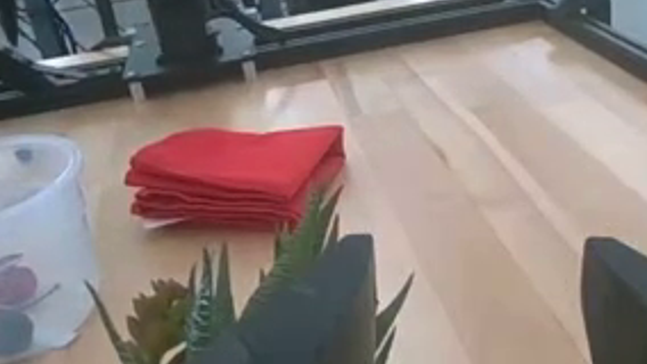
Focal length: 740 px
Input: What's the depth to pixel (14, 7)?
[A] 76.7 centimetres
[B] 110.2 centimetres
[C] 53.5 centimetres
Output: [C]
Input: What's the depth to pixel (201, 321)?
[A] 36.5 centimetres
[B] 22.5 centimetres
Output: [B]
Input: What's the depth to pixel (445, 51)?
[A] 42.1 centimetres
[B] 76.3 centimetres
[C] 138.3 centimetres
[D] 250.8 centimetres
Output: [B]
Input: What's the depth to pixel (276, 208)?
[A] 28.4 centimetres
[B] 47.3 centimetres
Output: [B]
